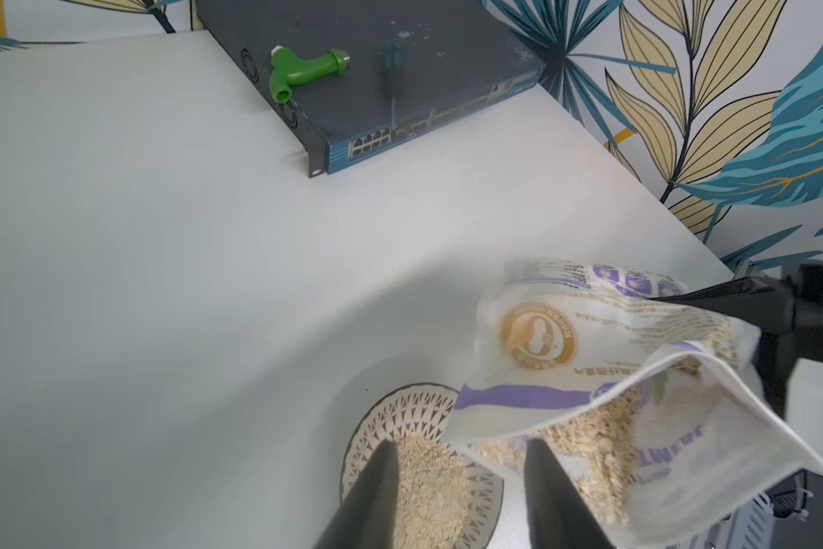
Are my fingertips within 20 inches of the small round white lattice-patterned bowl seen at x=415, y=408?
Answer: yes
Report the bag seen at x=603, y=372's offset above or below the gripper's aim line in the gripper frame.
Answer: down: 1.3 inches
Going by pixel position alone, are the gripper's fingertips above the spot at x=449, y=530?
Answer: yes
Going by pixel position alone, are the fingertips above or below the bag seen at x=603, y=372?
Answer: below
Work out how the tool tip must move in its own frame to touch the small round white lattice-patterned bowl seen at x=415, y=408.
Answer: left: 1.4 inches, then down: 5.9 inches, then forward: 5.6 inches
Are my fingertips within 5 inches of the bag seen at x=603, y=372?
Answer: yes
